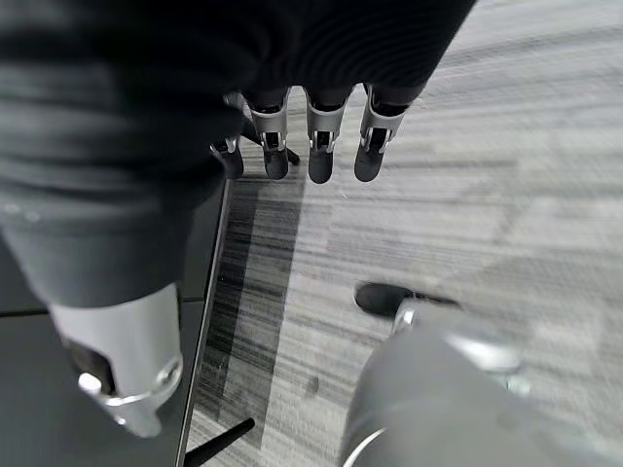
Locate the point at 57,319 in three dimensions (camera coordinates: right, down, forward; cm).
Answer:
(-5.3, 1.6, 6.9)

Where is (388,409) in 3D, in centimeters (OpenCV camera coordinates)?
(5.3, 9.2, 17.6)

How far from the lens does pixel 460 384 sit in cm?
18.1

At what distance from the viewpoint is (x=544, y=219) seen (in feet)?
1.61

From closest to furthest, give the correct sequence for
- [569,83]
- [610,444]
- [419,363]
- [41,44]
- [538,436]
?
1. [41,44]
2. [538,436]
3. [419,363]
4. [610,444]
5. [569,83]

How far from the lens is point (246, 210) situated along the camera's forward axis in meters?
0.84

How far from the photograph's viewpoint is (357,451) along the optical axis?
16.8 centimetres

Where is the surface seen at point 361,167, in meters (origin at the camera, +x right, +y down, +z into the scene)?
(0.036, -0.045, 0.172)

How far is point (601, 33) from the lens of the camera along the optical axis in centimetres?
47.2

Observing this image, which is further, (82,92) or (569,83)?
(569,83)

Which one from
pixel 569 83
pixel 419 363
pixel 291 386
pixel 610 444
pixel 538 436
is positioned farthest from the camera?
pixel 291 386

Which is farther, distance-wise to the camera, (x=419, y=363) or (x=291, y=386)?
(x=291, y=386)

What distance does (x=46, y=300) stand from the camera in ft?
0.22

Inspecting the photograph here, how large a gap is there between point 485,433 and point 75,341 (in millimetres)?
174

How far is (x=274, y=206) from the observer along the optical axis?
78.3cm

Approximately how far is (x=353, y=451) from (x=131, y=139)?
18.6 centimetres

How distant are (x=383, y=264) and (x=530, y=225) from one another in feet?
0.80

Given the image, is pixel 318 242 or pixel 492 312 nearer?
pixel 492 312

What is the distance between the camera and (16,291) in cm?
30.9

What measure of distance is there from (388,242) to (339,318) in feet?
0.62

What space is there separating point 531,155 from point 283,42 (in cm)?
59.6

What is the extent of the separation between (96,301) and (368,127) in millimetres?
137

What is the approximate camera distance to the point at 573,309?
0.46m
